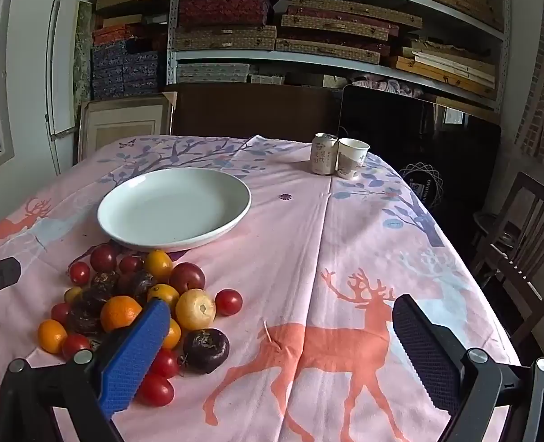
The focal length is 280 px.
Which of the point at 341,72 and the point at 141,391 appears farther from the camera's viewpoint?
the point at 341,72

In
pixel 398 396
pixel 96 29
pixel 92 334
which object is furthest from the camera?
pixel 96 29

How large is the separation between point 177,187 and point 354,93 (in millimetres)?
1028

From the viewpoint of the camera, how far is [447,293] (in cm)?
31.1

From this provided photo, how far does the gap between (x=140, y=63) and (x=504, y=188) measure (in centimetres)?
224.8

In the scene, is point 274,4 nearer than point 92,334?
No

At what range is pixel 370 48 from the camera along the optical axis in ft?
3.841

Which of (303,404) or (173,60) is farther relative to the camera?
(173,60)

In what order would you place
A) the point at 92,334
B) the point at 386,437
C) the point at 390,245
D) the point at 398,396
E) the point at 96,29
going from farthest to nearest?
the point at 96,29 > the point at 390,245 > the point at 92,334 > the point at 398,396 > the point at 386,437

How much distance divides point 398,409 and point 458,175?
1.467m

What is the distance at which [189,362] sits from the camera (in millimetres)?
218

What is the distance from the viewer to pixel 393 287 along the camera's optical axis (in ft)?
1.081

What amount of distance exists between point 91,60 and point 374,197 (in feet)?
6.074

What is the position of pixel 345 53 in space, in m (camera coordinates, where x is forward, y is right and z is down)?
(1.170, 0.360, -0.842)

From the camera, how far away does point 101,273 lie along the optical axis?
0.959 ft

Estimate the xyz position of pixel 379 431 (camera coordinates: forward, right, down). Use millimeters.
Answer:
(168, 87, 177)

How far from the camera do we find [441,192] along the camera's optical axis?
1.310 metres

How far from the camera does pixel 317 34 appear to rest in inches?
45.63

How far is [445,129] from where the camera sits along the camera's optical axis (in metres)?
1.174

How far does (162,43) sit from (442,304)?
1.797 metres

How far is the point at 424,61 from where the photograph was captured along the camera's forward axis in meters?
1.084

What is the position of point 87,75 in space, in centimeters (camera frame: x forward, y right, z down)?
(130.5, -120.1, -93.5)

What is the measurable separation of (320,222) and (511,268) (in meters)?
0.720
